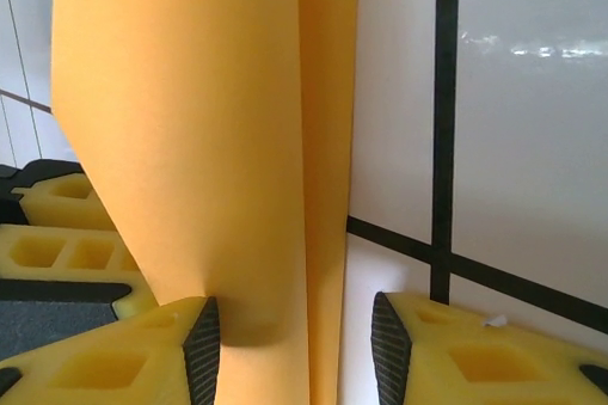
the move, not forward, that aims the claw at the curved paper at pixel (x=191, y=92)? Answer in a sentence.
Lining the jaws up with the curved paper at pixel (x=191, y=92) requires a translation of 20 mm to the left and 42 mm up.
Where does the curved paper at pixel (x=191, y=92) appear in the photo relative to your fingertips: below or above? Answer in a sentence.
The curved paper at pixel (x=191, y=92) appears above the fingertips in the photo.
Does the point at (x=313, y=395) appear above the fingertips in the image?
No.
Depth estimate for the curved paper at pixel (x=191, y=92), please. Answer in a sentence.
The curved paper at pixel (x=191, y=92) sits 87 mm from the camera.
